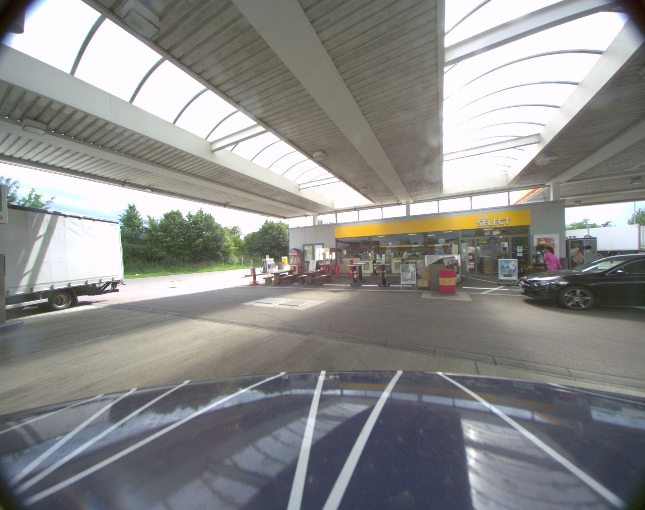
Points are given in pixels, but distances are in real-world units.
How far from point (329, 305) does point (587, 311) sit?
6968 mm

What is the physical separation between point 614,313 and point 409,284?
5.64 metres

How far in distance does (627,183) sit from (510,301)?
39.6ft

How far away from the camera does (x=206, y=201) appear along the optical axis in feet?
43.8

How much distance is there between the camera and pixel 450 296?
8.62 m

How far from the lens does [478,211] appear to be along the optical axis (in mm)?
13099

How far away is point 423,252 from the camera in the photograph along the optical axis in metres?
22.0

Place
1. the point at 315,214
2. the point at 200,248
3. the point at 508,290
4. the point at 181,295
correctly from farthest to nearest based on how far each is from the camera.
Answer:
1. the point at 200,248
2. the point at 315,214
3. the point at 181,295
4. the point at 508,290

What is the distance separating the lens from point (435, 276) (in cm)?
938

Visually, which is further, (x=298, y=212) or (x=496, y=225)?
(x=298, y=212)

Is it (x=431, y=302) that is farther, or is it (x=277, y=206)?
(x=277, y=206)

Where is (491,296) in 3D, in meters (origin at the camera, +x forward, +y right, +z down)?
(8.72, 6.47, 1.50)

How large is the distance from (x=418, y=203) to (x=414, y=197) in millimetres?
1520

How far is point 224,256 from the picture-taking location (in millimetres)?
35950

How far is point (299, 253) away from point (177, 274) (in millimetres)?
16192

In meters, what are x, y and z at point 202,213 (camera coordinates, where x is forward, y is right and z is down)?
(32.99, -17.71, -6.48)

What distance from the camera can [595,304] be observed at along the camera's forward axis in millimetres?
5862

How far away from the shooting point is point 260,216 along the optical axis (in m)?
17.8

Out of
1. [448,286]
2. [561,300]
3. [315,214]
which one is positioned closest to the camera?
[561,300]

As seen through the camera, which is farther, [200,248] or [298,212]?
[200,248]

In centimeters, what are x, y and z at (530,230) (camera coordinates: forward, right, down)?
(1207, 1100, -143)

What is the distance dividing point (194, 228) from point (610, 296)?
3505cm

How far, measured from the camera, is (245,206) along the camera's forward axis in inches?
581
